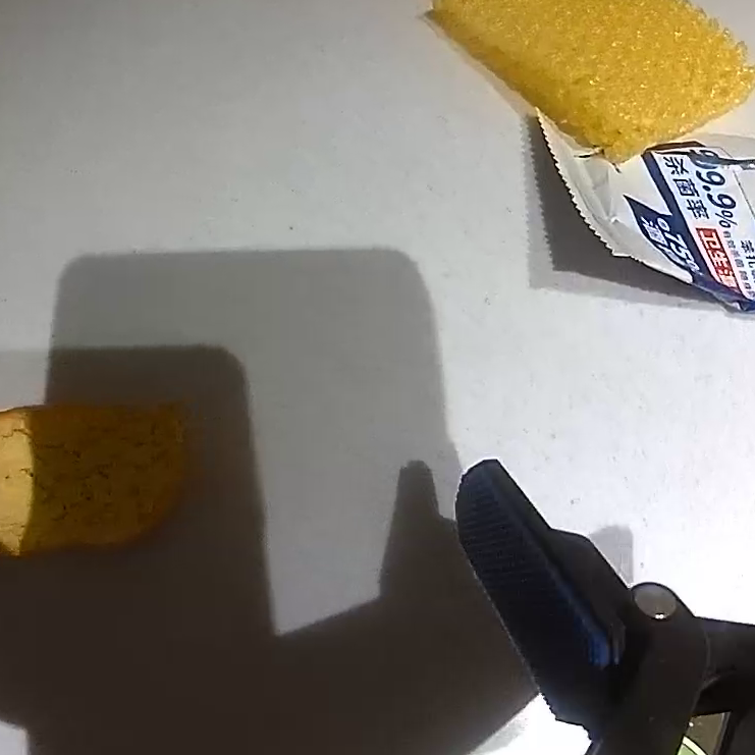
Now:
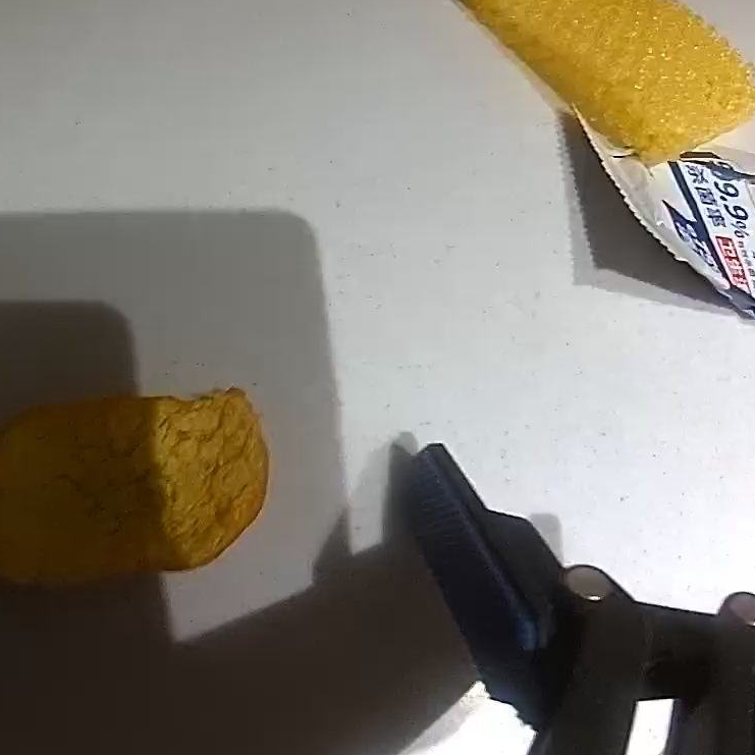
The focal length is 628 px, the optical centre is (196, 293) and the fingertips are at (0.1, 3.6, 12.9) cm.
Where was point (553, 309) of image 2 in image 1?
[505, 314]
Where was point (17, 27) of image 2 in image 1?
[30, 87]
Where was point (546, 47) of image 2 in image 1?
[507, 54]
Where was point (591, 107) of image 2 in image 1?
[557, 109]
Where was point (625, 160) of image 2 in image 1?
[589, 159]
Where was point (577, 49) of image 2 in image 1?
[534, 53]
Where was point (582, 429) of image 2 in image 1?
[530, 432]
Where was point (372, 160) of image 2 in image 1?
[331, 184]
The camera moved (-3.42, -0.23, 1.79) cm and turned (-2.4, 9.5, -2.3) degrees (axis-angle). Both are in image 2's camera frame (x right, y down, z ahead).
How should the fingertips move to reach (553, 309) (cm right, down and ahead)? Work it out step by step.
Same point in image 1: (505, 314)
Lens distortion: too large to triangulate
Depth ≈ 13.1 cm
Right of the camera ≈ 8.4 cm
Down from the camera ≈ 0.4 cm
Offset = (right, down, depth) − fingertips = (8.4, 0.4, 13.1) − (0.1, 3.6, 12.9) = (8.3, -3.2, 0.2) cm
If I closed now, would that point be between the fingertips? no
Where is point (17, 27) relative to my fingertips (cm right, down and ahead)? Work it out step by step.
Same point in image 1: (30, 87)
Lens distortion: large, but it has little effect on this depth
Corrected for the turn = (30, 87) rotated by (2.4, -9.5, 2.3) degrees = (-81, 35)
Parallax in x = -81 − 17 = -98 px
Pixels from centre = -81 − 196 = -277 px
Depth = (focal length × move right − pixels from centre × move ahead) / parallax = (628 × (-3.42) − (-277) × 1.79) / (-98) = (-2147.76 − (-495.83)) / (-98) = -1651.93 / (-98) = 16.9 cm
Right of the camera ≈ -5.3 cm
Down from the camera ≈ -7.9 cm
Offset = (right, down, depth) − fingertips = (-5.3, -7.9, 16.9) − (0.1, 3.6, 12.9) = (-5.4, -11.5, 4.0) cm
If I closed now, would that point be between the fingertips? no
